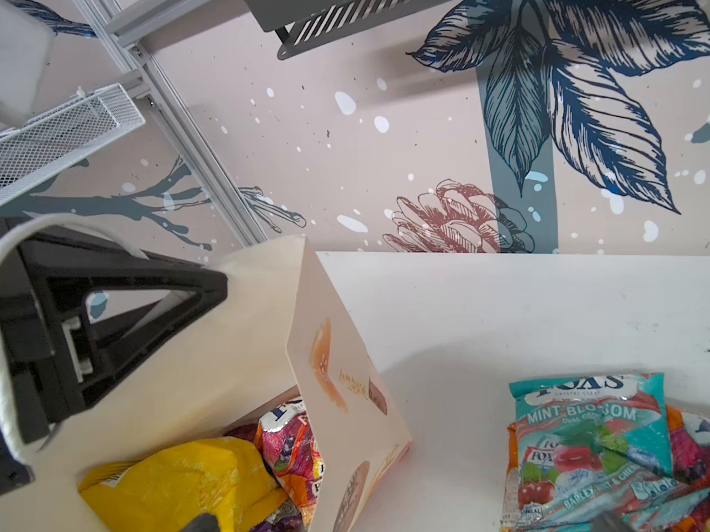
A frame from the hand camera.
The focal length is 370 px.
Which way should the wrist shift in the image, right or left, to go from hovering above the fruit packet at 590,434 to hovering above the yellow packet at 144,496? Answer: left
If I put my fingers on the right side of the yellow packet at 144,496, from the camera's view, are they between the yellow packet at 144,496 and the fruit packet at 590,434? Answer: yes
